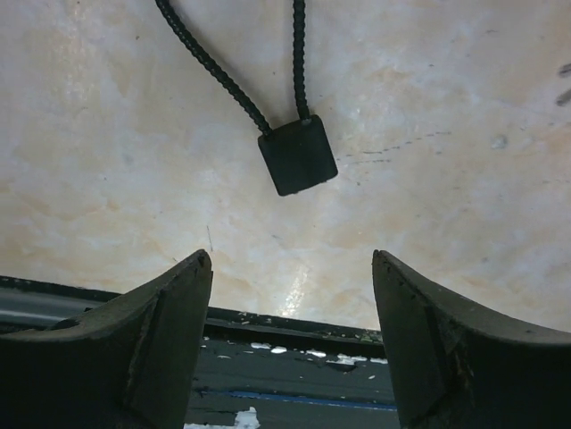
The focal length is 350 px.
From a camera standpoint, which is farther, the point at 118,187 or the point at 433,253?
the point at 433,253

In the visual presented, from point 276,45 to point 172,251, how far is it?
0.442 ft

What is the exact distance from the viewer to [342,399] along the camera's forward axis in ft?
1.052

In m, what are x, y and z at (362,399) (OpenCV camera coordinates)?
(0.068, 0.172, 0.323)

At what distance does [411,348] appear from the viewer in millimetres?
100

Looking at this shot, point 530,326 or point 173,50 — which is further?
point 173,50

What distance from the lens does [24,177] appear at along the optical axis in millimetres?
184

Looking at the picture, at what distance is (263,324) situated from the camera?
0.266 m

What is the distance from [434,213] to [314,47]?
126 mm

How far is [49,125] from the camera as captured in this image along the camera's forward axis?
0.562ft

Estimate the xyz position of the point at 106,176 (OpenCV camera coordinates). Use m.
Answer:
(-0.100, -0.021, 0.188)

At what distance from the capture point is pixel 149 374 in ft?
0.282

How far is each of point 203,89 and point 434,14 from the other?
114 millimetres

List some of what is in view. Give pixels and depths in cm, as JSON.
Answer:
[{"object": "black tag", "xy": [297, 155], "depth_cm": 17.1}]

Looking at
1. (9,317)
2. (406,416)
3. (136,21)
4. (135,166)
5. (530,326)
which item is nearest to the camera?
(530,326)

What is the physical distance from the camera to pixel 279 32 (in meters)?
0.159

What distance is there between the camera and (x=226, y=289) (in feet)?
0.785
